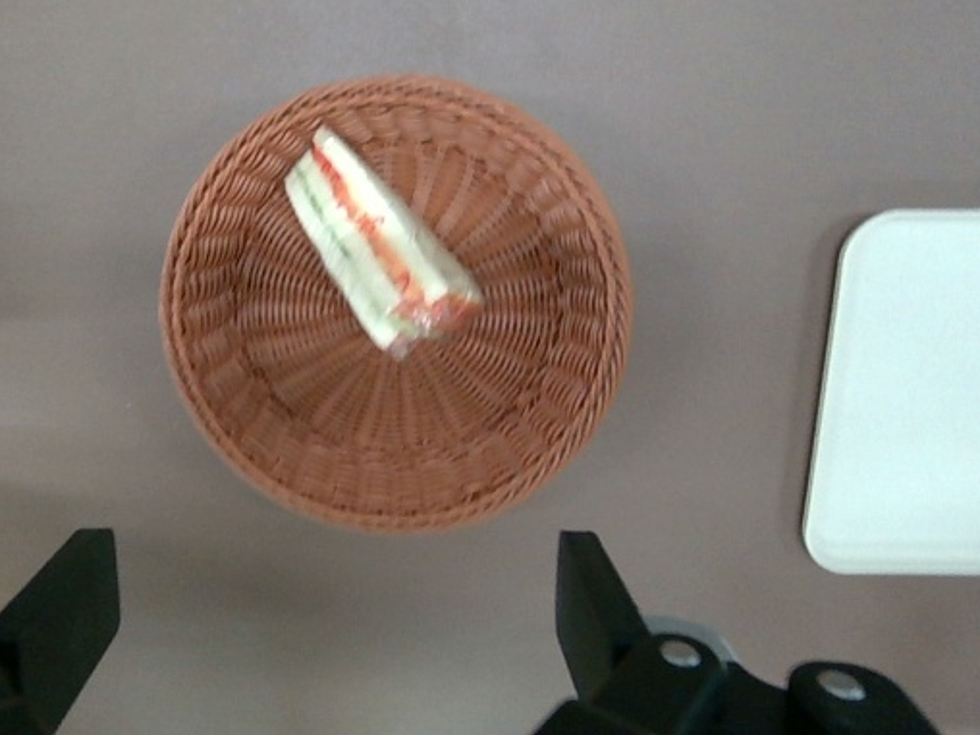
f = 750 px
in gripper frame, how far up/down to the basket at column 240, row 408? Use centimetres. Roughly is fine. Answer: It's 8 centimetres down in the gripper's frame.
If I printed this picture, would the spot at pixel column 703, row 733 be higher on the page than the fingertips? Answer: No.
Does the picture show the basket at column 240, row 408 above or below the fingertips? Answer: In the picture, the basket at column 240, row 408 is above the fingertips.
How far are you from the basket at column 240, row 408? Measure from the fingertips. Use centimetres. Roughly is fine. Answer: It measures 36 centimetres.
